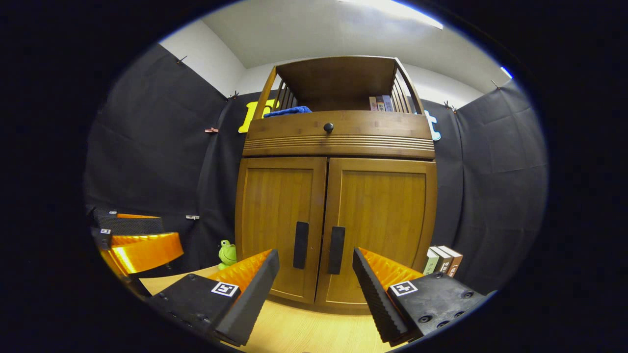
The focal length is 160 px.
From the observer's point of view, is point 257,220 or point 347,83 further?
point 347,83

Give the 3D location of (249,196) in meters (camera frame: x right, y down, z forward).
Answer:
(-0.185, 0.054, 0.419)

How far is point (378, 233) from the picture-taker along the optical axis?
328 mm

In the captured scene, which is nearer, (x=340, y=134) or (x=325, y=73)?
(x=340, y=134)

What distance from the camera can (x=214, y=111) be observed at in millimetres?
910

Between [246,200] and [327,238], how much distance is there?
0.833ft

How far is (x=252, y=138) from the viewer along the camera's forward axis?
45.5cm

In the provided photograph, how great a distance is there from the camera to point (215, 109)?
91.4cm

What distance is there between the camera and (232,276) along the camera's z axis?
8.4 cm

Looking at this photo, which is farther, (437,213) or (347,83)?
(437,213)

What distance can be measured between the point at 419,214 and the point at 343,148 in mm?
264

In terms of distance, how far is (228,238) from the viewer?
0.89 meters

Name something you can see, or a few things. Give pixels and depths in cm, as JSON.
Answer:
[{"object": "green frog toy", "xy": [227, 253], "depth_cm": 48.8}, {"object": "wooden shoe cabinet", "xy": [338, 142], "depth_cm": 38.7}]

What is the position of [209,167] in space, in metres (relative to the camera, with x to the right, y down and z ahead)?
(-0.692, -0.095, 0.867)

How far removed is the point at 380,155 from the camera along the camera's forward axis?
35.4 cm

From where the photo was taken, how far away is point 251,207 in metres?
0.41

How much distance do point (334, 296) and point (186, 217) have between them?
91.5 centimetres

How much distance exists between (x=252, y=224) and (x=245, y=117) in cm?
90.8
